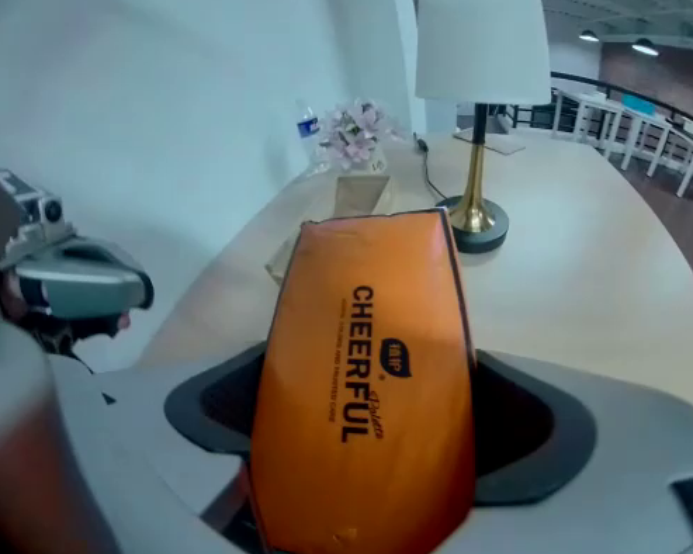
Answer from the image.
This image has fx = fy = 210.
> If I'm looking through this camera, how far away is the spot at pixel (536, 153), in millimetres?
389 millimeters
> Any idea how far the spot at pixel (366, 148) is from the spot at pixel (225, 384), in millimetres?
438 millimeters
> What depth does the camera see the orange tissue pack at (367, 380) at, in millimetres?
88 millimeters
